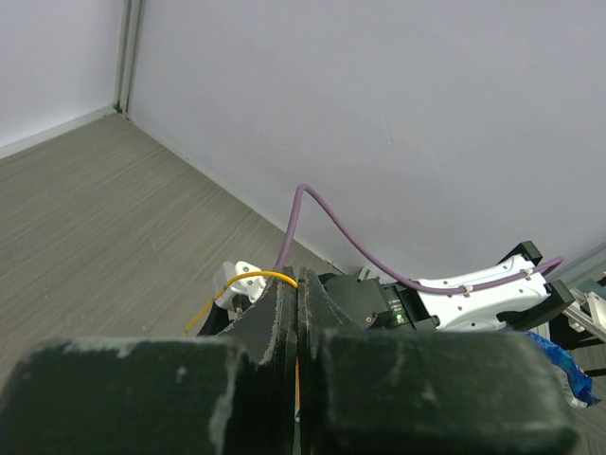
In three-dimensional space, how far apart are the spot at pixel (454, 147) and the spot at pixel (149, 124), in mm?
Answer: My estimate is 695 millimetres.
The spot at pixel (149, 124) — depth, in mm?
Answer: The spot at pixel (149, 124) sits about 899 millimetres away.
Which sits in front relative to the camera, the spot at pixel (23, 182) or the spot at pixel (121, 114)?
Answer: The spot at pixel (23, 182) is nearer.
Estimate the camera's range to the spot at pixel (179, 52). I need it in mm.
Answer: That's 778 millimetres.
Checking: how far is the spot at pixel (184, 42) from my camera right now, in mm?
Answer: Somewhere near 761 millimetres.
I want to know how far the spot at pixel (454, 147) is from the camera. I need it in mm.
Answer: It's about 657 millimetres away.
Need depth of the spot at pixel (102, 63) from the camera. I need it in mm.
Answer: About 793 millimetres from the camera.
